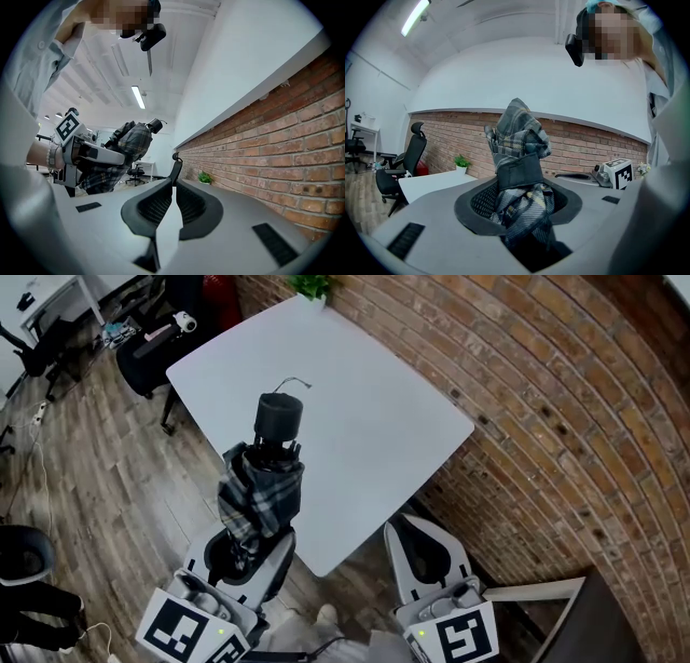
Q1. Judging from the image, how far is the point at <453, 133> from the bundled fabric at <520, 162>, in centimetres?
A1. ~118 centimeters

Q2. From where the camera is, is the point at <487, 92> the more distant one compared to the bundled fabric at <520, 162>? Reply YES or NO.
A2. YES

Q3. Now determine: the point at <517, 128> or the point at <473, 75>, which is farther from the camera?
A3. The point at <473, 75>

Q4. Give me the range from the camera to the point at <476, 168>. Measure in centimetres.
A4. ~77 centimeters

